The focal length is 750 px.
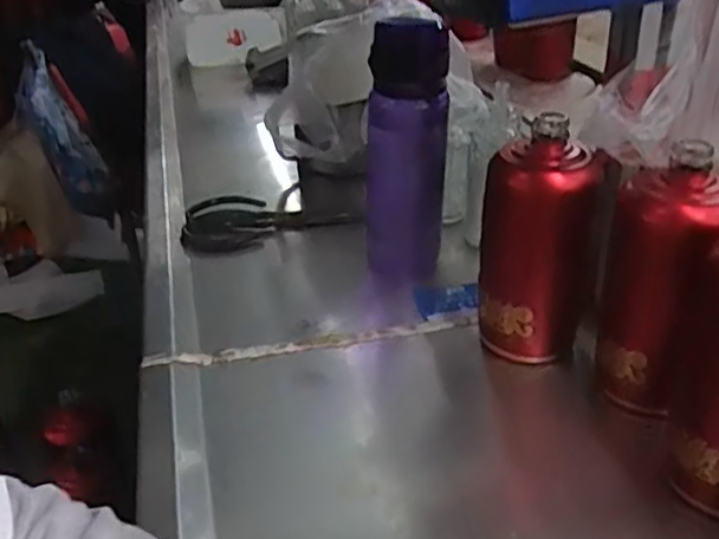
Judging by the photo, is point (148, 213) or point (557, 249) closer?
point (557, 249)

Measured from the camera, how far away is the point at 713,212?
1.555 ft

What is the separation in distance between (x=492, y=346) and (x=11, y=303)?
67.49 inches

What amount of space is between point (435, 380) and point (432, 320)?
0.054m

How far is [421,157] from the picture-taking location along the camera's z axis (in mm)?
678

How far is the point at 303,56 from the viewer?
81.1cm

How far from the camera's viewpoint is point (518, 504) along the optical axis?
689 mm

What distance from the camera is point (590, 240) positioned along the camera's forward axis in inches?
21.84

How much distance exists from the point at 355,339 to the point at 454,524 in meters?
0.218

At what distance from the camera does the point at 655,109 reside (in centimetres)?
46.1

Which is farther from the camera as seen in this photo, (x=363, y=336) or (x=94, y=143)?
(x=94, y=143)

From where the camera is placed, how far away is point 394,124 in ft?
2.178

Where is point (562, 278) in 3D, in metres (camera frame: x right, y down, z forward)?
(0.155, 0.007, 0.572)

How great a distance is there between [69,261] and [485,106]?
1454 millimetres

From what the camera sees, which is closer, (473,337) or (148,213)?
(473,337)

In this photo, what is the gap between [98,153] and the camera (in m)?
1.341

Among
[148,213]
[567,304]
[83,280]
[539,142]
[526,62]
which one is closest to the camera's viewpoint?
[539,142]

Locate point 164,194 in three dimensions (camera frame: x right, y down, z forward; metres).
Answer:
(-0.217, -0.084, 0.840)

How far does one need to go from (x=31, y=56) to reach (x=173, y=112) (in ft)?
1.392

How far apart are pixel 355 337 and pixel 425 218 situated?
14.9 cm

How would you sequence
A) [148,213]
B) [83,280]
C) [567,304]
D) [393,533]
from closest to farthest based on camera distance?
[567,304], [393,533], [148,213], [83,280]

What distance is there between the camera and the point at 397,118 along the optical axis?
25.98 inches

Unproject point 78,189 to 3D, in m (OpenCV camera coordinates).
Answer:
(-0.513, -0.146, 1.375)
